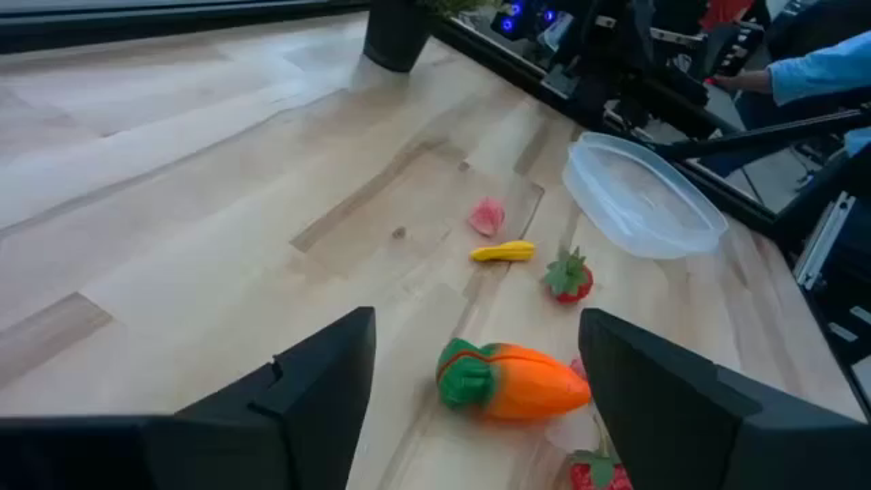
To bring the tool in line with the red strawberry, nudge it right.
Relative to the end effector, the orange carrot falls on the right.
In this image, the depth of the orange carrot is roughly 22.8 cm.
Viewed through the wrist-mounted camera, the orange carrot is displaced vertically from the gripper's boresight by 8.7 cm down.
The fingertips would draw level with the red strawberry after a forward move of 21.0 cm.
